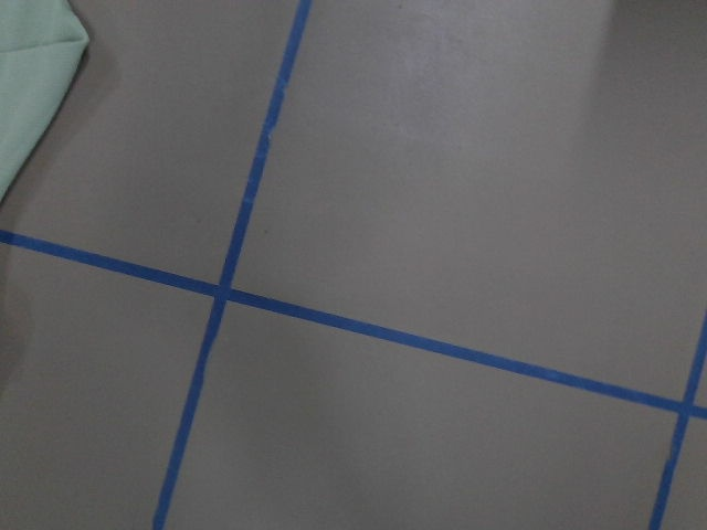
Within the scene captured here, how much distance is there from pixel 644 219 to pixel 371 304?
0.240 m

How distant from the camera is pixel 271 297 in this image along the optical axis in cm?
41.4

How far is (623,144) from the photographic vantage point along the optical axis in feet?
1.402

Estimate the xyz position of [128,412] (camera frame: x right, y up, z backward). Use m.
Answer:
(-0.181, -0.119, -0.409)

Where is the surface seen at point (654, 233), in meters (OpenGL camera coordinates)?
(0.252, 0.025, -0.429)

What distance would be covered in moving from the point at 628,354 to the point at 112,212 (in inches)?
17.30

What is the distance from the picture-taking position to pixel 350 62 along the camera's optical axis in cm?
41.6

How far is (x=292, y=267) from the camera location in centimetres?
41.5

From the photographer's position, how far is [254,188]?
41.3 centimetres

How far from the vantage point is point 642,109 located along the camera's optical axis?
1.405 ft

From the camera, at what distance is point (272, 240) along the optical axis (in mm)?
414

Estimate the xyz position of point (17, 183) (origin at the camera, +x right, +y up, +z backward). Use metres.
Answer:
(-0.268, 0.063, -0.404)

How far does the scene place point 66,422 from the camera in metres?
0.406

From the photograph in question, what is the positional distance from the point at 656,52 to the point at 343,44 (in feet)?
0.867

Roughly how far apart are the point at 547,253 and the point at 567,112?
119mm

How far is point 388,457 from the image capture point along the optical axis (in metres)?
0.419

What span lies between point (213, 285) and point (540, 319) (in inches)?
10.63

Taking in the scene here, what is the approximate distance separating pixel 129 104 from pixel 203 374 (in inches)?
8.85
